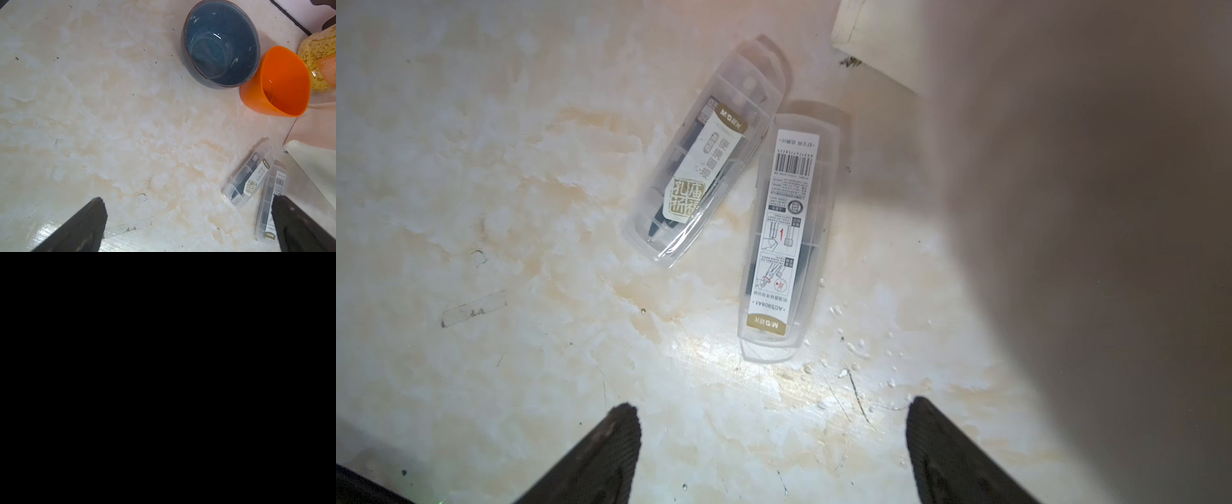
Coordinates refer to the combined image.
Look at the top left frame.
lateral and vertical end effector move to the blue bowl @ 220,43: right: 0.063 meters, then up: 0.041 meters
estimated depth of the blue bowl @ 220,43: 0.341 meters
